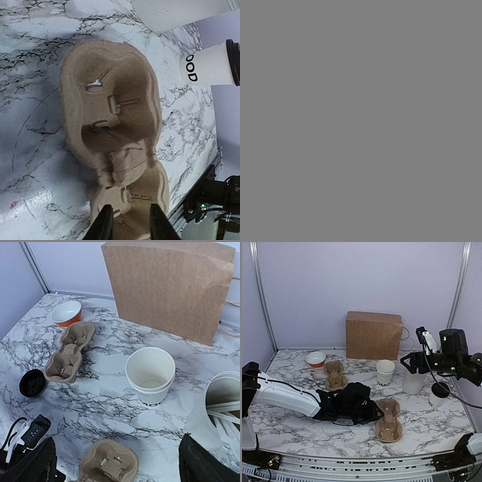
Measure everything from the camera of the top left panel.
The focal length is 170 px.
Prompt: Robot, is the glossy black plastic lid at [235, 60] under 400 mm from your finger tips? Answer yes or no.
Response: yes

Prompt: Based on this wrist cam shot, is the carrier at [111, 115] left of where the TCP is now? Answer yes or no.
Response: yes

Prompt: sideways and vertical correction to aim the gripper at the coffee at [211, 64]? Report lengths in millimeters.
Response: right 142 and up 73

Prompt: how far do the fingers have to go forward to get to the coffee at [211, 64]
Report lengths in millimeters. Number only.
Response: 217

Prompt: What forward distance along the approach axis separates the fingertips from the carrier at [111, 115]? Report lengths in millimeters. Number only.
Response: 105

